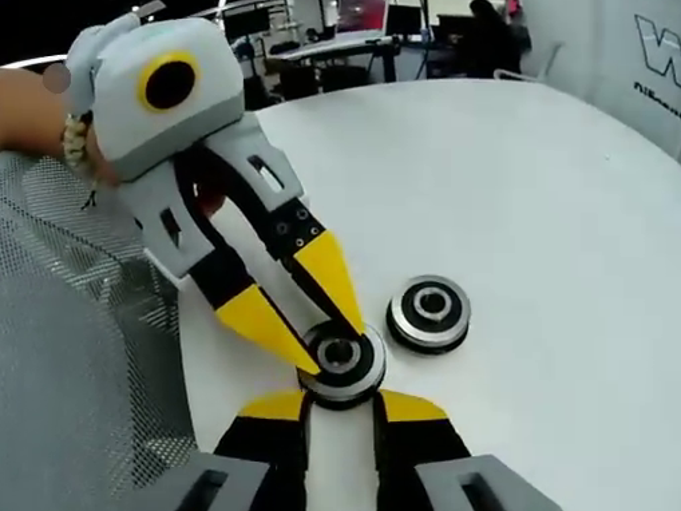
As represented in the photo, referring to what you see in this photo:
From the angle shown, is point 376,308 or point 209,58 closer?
point 209,58

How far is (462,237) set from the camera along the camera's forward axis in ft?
0.631

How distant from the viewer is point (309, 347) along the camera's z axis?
126 mm

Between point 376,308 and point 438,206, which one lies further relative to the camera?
point 438,206

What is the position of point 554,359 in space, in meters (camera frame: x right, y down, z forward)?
(0.120, 0.059, 0.118)

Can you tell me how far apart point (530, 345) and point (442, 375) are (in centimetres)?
5.6

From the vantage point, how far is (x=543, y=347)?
0.125 meters

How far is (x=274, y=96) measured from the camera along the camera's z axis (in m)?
3.248

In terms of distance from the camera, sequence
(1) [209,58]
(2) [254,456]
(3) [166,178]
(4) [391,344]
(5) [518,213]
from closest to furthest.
1. (2) [254,456]
2. (1) [209,58]
3. (3) [166,178]
4. (4) [391,344]
5. (5) [518,213]

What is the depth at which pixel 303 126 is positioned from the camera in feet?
1.283

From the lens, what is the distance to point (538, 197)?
220 millimetres

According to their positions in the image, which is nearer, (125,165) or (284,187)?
(125,165)

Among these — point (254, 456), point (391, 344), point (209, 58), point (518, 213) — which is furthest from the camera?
point (518, 213)

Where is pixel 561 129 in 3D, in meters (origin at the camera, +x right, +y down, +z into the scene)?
(0.406, -0.232, 0.364)

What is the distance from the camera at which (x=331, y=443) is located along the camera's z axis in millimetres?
109

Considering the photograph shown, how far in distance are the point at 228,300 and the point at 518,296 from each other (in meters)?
0.163

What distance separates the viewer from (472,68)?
152.5 centimetres

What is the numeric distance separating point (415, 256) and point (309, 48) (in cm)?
63.6

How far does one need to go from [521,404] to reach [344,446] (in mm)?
89

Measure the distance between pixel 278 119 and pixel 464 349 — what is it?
45.0 cm

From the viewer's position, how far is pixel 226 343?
0.152 m

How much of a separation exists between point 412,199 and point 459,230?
0.168ft

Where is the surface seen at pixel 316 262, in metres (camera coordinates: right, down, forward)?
(-0.011, 0.003, 0.125)
